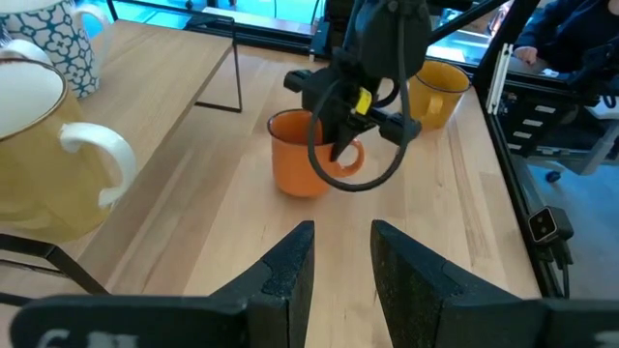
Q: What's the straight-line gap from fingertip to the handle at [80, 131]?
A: about 18.9 cm
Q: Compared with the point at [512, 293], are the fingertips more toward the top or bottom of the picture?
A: top
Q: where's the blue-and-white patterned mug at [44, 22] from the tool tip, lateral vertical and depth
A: left 27.5 cm, up 9.4 cm, forward 24.1 cm
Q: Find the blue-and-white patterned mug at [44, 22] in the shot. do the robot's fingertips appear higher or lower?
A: lower
